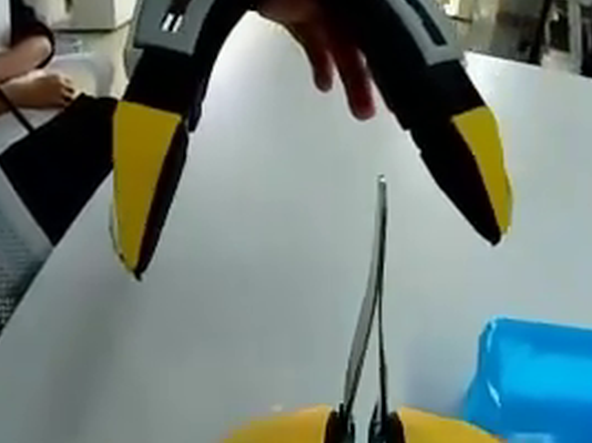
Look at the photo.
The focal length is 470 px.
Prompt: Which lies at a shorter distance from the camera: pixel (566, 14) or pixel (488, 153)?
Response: pixel (488, 153)

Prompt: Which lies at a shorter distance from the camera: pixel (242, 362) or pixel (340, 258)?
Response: pixel (242, 362)

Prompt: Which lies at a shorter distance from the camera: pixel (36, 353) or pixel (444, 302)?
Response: pixel (36, 353)

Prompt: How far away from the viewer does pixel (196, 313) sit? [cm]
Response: around 25.7 cm

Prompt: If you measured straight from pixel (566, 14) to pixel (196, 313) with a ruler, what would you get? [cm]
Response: around 223.0 cm

